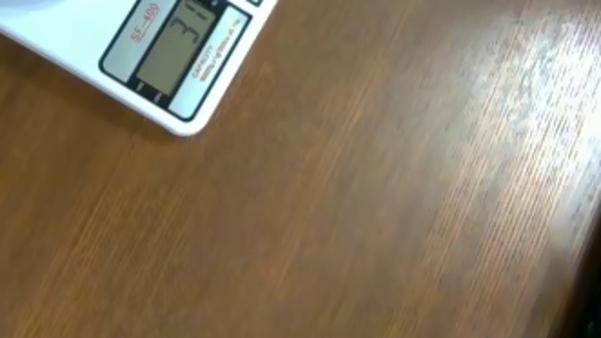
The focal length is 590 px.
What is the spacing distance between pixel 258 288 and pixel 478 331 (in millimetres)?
119

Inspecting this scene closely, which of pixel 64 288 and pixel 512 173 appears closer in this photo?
pixel 64 288

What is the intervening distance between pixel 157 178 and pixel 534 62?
8.84 inches

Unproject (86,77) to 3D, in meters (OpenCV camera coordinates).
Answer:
(-0.107, -0.046, 0.281)

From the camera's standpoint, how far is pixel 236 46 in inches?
12.10

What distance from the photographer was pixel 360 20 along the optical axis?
1.124 ft

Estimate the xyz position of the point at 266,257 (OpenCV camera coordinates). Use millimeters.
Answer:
(-19, 46, 312)

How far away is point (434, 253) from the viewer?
0.334 metres

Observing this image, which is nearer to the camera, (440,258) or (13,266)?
(13,266)

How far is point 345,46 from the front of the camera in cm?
33.8

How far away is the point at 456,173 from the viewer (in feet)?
1.127

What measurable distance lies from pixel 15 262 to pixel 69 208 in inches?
1.53

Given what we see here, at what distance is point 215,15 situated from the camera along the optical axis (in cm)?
30.6

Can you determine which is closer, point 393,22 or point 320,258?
point 320,258

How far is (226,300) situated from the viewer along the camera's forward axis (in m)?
0.304

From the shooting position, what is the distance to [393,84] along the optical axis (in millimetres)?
342

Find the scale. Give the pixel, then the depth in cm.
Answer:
(207,0), 30.4 cm

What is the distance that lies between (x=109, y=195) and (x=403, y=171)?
15.9 centimetres
